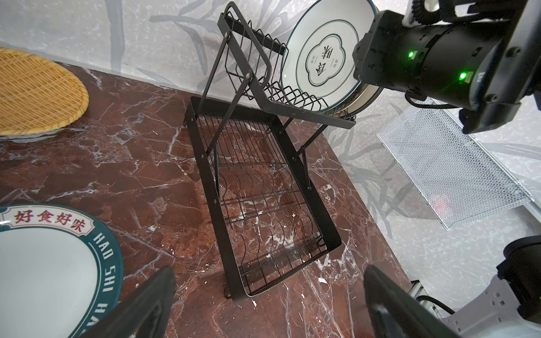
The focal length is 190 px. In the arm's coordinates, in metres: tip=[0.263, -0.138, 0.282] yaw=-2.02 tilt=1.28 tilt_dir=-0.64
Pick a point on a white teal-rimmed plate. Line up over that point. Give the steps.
White teal-rimmed plate: at (61, 255)
Going straight down, the gripper lands at: (165, 328)
Offset right in the picture ≈ -0.151 m
Offset up in the picture ≈ 0.063 m
Picture right, in the arm's axes = (cos(yaw), sin(yaw)) = (cos(-2.02), sin(-2.02)) = (-0.434, -0.901)
Picture up, in the arm's axes = (-sin(yaw), cos(yaw)) = (0.901, -0.434)
Move = offset right × picture right + offset up × picture up = -0.151 × (-0.434, -0.901) + 0.063 × (0.901, -0.434) = (0.122, 0.109) m
Goal = tip + move = (0.263, -0.138) + (0.122, 0.109) = (0.385, -0.029) m
Distance to move = √(0.122² + 0.109²) = 0.164 m
Lined up already (within 0.02 m)? 0.164 ≥ 0.02, so no
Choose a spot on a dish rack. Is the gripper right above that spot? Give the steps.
Dish rack: at (275, 229)
Going straight down, the gripper lands at: (165, 328)
Offset right in the picture ≈ 0.184 m
Offset up in the picture ≈ 0.184 m
Picture right, in the arm's axes = (cos(yaw), sin(yaw)) = (cos(-2.02), sin(-2.02)) = (-0.434, -0.901)
Picture up, in the arm's axes = (-sin(yaw), cos(yaw)) = (0.901, -0.434)
Move = offset right × picture right + offset up × picture up = 0.184 × (-0.434, -0.901) + 0.184 × (0.901, -0.434) = (0.086, -0.246) m
Goal = tip + move = (0.263, -0.138) + (0.086, -0.246) = (0.349, -0.384) m
Distance to move = √(0.086² + (-0.246)²) = 0.261 m
Lined up (within 0.02 m)? 0.261 ≥ 0.02, so no
